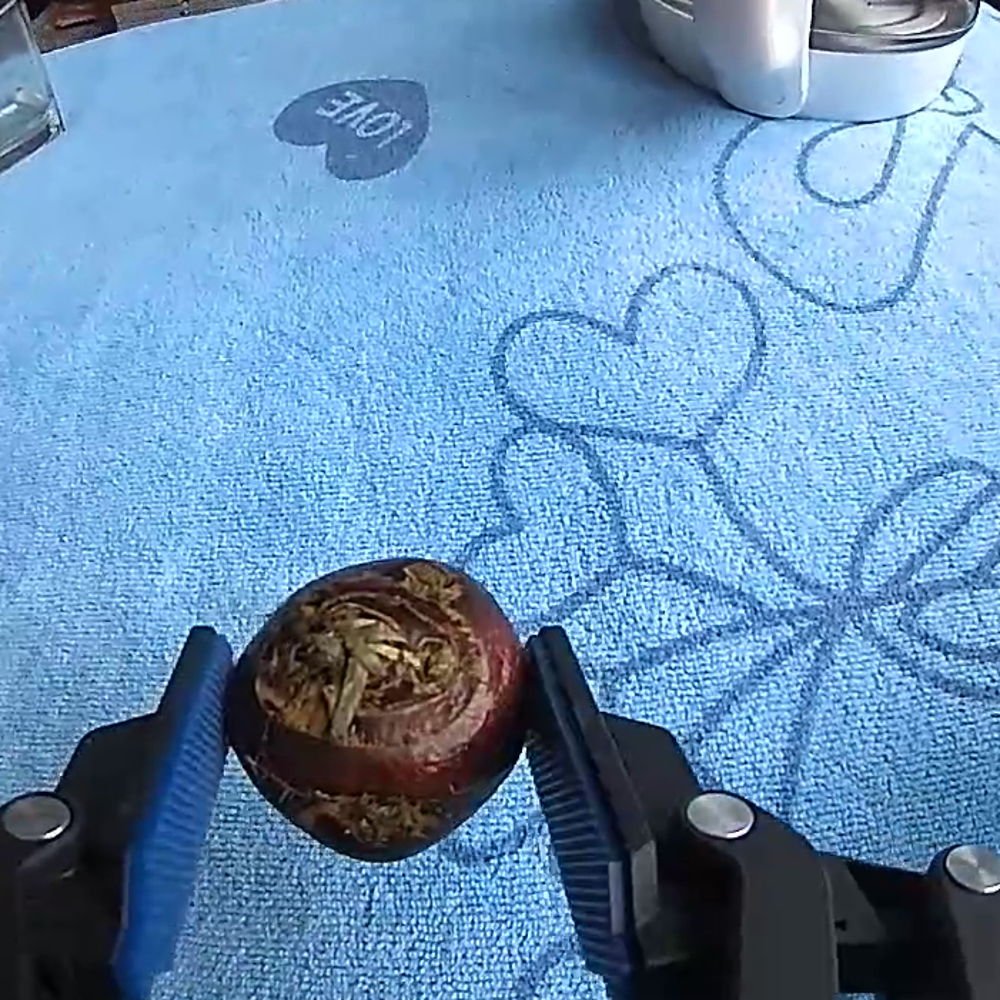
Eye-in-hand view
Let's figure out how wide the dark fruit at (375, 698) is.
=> 0.038 metres
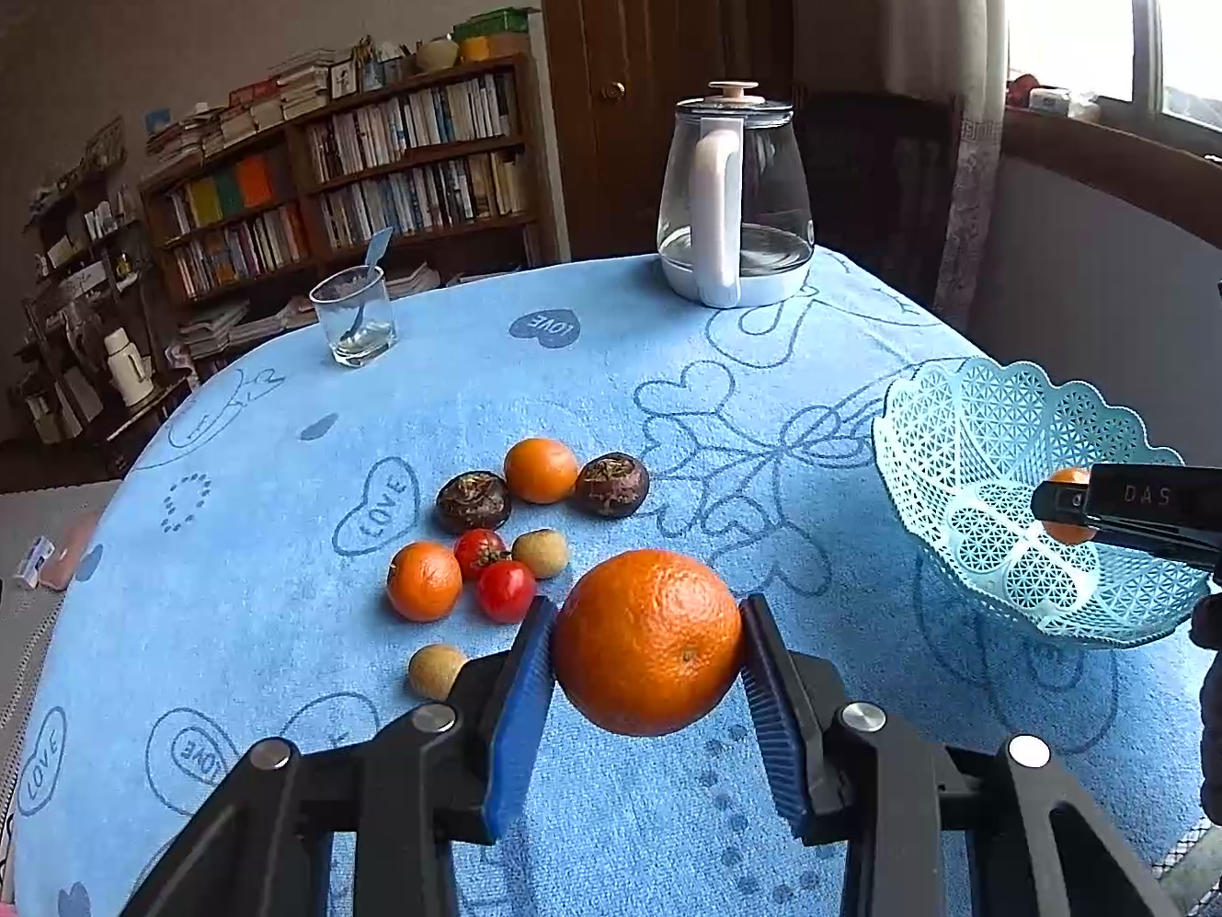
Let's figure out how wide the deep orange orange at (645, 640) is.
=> 0.036 metres
